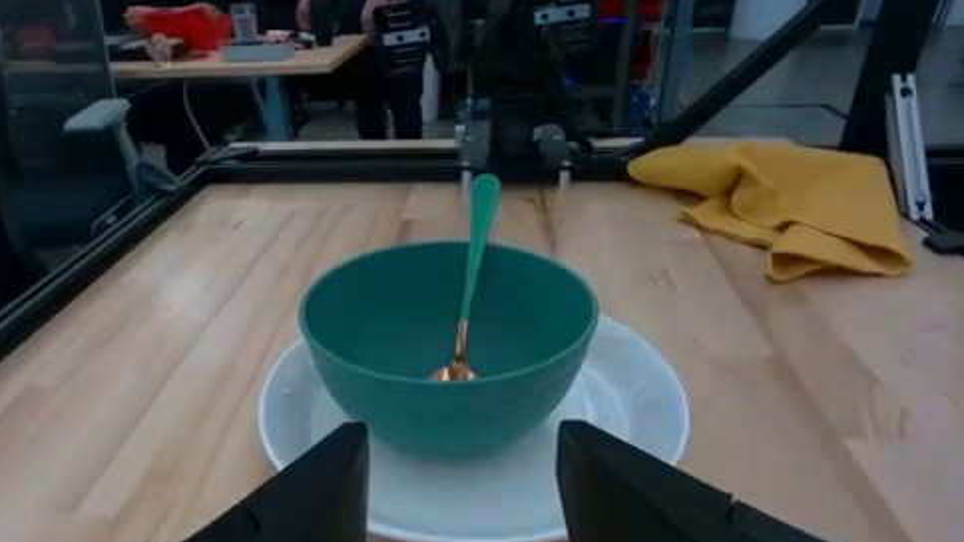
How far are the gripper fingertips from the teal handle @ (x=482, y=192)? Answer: around 0.301 m
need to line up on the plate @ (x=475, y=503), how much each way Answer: right 0.019 m / down 0.119 m
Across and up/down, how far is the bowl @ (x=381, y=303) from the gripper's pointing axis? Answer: left 0.029 m / down 0.050 m
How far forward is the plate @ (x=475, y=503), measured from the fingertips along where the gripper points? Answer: around 0.167 m
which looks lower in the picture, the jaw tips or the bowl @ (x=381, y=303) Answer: the jaw tips
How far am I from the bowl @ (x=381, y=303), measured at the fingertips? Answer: around 0.276 m
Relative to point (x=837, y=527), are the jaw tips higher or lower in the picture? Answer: higher
